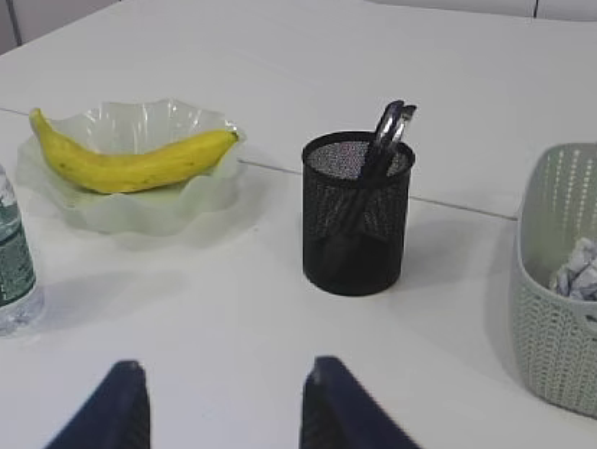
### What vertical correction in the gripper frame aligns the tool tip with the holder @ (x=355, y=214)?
Down 13 cm.

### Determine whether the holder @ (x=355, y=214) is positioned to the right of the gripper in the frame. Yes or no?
Yes.

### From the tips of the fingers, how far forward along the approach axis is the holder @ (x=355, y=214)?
36 cm.

